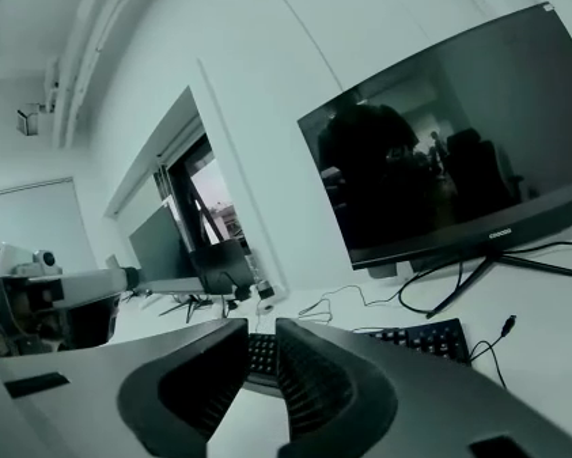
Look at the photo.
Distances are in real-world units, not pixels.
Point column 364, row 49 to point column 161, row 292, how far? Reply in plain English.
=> Approximately 1387 millimetres.
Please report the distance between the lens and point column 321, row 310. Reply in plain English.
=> 552 millimetres.
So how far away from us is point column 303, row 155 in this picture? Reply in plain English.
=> Its depth is about 686 millimetres.
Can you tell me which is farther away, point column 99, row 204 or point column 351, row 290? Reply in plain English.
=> That would be point column 99, row 204.
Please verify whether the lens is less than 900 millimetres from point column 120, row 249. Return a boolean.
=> false
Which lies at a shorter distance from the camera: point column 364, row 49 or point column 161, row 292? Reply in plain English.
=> Point column 364, row 49 is closer to the camera.
